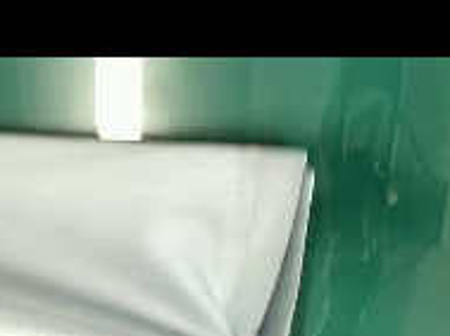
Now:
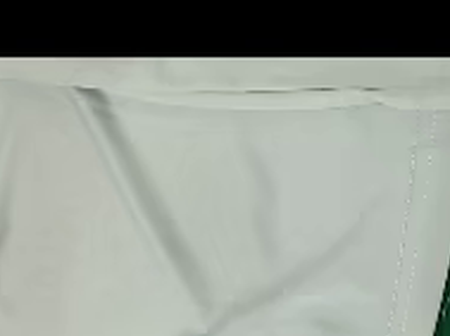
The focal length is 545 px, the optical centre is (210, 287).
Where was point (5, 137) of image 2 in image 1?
out of view
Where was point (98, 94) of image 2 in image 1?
out of view
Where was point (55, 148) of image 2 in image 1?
out of view
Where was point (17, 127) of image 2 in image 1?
out of view
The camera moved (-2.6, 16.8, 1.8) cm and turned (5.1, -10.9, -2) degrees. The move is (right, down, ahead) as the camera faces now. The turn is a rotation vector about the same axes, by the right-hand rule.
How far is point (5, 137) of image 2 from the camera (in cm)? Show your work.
Same point in image 1: out of view, so can't triangulate
Estimated depth ~ 36.8 cm
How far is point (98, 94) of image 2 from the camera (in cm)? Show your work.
Same point in image 1: out of view, so can't triangulate
Estimated depth ~ 33.5 cm
